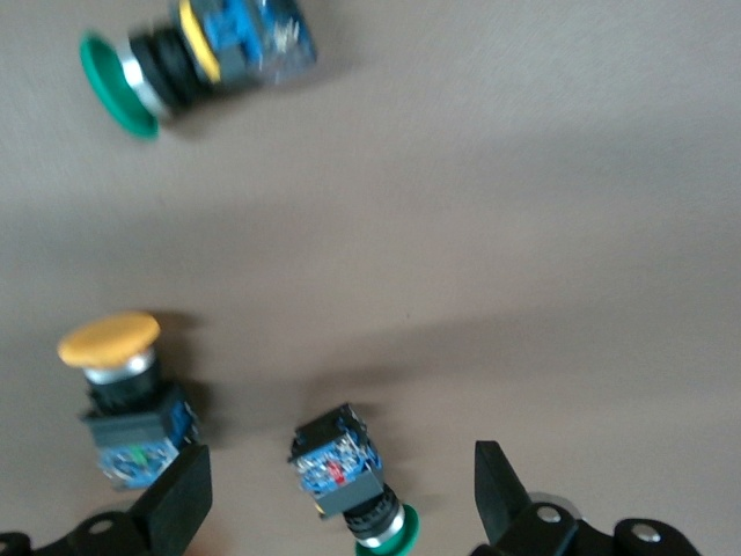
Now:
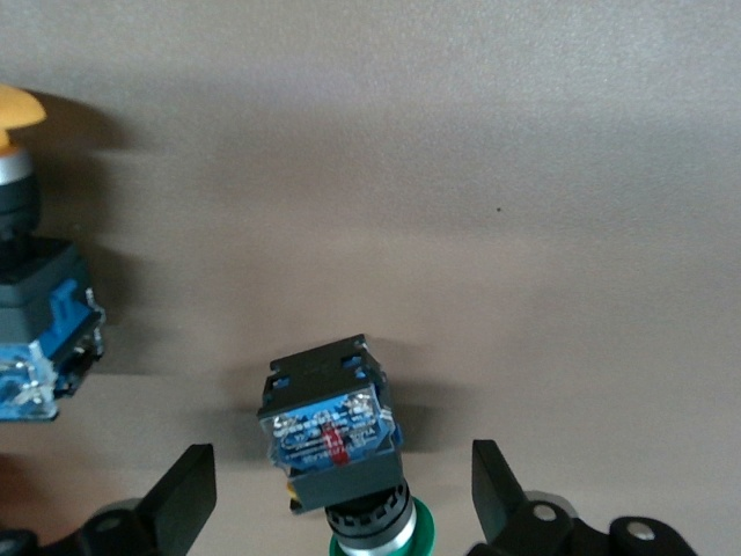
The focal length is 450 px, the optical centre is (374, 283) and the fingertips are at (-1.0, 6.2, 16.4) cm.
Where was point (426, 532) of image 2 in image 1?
[413, 522]
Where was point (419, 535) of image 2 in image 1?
[409, 526]
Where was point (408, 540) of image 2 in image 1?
[400, 529]
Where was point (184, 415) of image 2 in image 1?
[250, 471]
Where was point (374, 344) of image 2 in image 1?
[355, 407]
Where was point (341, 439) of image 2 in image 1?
[338, 469]
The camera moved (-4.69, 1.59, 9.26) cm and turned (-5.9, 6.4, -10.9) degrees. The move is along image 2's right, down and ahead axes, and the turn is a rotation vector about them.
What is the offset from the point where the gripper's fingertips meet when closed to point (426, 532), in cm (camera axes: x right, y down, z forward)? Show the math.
Match in image 1: (413, 522)
Lens distortion: small
With the camera's turn undone = (413, 522) rotated by (5.9, -6.4, 10.9) degrees = (323, 464)
Shift in x = 323 − 426 = -103 px
Pixels from centre = 323 − 374 = -51 px
Depth = (focal length × move right − pixels from centre × move ahead) ÷ shift = (450 × (-4.69) − (-51) × 9.26) ÷ (-103) = (-2110.5 − (-472.26)) ÷ (-103) = -1638.24 ÷ (-103) = 15.9 cm
Right of the camera = (x − centre x) × depth ÷ focal length = (426 − 374) × 15.9 ÷ 450 = 1.8 cm
Down from the camera = (y − centre y) × depth ÷ focal length = (532 − 283) × 15.9 ÷ 450 = 8.8 cm
From the fingertips = (right, down, depth) − fingertips = (1.8, 8.8, 15.9) − (-1.0, 6.2, 16.4) = (2.8, 2.6, -0.5) cm
Would the fingertips close on that exact spot? no
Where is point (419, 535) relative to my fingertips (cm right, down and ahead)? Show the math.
Match in image 1: (409, 526)
Lens distortion: small
With the camera's turn undone = (409, 526) rotated by (5.9, -6.4, 10.9) degrees = (318, 467)
Shift in x = 318 − 419 = -101 px
Pixels from centre = 318 − 374 = -56 px
Depth = (focal length × move right − pixels from centre × move ahead) ÷ shift = (450 × (-4.69) − (-56) × 9.26) ÷ (-101) = (-2110.5 − (-518.56)) ÷ (-101) = -1591.94 ÷ (-101) = 15.8 cm
Right of the camera = (x − centre x) × depth ÷ focal length = (419 − 374) × 15.8 ÷ 450 = 1.6 cm
Down from the camera = (y − centre y) × depth ÷ focal length = (535 − 283) × 15.8 ÷ 450 = 8.8 cm
From the fingertips = (right, down, depth) − fingertips = (1.6, 8.8, 15.8) − (-1.0, 6.2, 16.4) = (2.6, 2.6, -0.6) cm
Would the fingertips close on that exact spot? no
